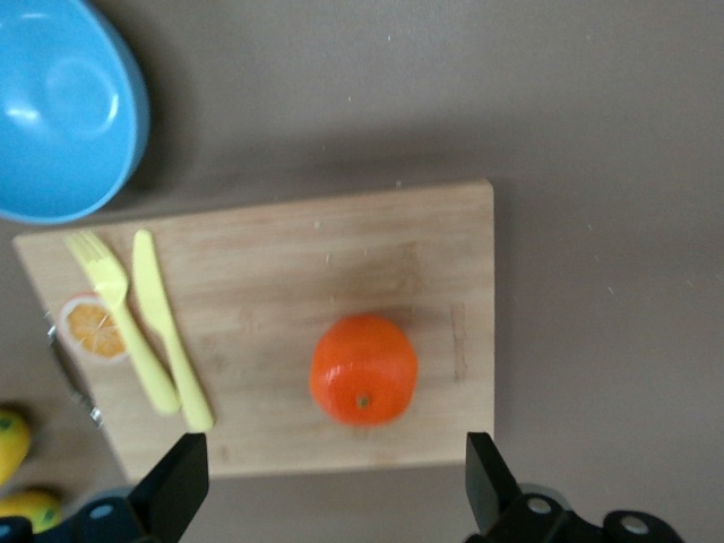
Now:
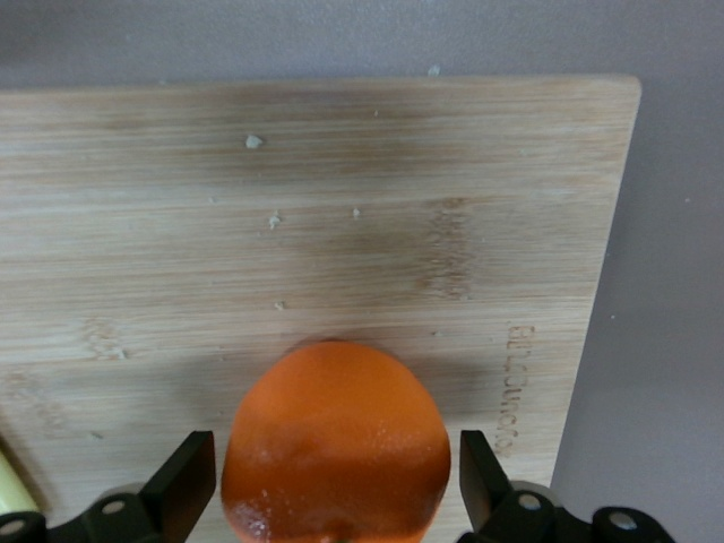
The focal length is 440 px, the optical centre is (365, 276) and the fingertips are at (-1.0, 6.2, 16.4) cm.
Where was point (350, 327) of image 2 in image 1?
[367, 307]
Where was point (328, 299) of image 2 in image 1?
[356, 293]
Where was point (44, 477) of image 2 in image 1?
[215, 396]
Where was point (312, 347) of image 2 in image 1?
[349, 317]
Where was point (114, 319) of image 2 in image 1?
[253, 308]
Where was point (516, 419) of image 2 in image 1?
[463, 356]
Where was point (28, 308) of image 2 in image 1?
[215, 304]
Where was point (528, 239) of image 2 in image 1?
[451, 259]
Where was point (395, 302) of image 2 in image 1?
[389, 293]
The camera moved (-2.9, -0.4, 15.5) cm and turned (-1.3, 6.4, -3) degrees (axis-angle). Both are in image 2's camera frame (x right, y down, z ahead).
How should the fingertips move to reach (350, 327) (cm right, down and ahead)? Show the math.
Match in image 1: (367, 307)
Lens distortion: small
Corrected for the turn = (367, 307) rotated by (1.3, -6.4, 3) degrees = (316, 296)
Disparity in x = 316 - 350 = -34 px
Pixels from centre = 316 - 365 = -49 px
Depth = (focal length * move right - pixels from centre * move ahead) / disparity = (440 * (-2.9) - (-49) * 15.5) / (-34) = (-1276 - (-759.5)) / (-34) = -516.5 / (-34) = 15.2 cm
Right of the camera = (x - centre x) * depth / focal length = (350 - 365) * 15.2 / 440 = -0.5 cm
Down from the camera = (y - centre y) * depth / focal length = (327 - 276) * 15.2 / 440 = 1.8 cm
Offset = (right, down, depth) - fingertips = (-0.5, 1.8, 15.2) - (-1.0, 6.2, 16.4) = (0.5, -4.4, -1.2) cm
Between the fingers? no
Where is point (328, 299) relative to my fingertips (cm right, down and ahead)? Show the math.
Match in image 1: (356, 293)
Lens distortion: small, but the parallax is too slight for a reliable depth
Depth: about 15.3 cm
Right of the camera = (x - centre x) * depth / focal length = (328 - 365) * 15.3 / 440 = -1.3 cm
Down from the camera = (y - centre y) * depth / focal length = (299 - 276) * 15.3 / 440 = 0.8 cm
Offset = (right, down, depth) - fingertips = (-1.3, 0.8, 15.3) - (-1.0, 6.2, 16.4) = (-0.3, -5.4, -1.1) cm
Between the fingers? no
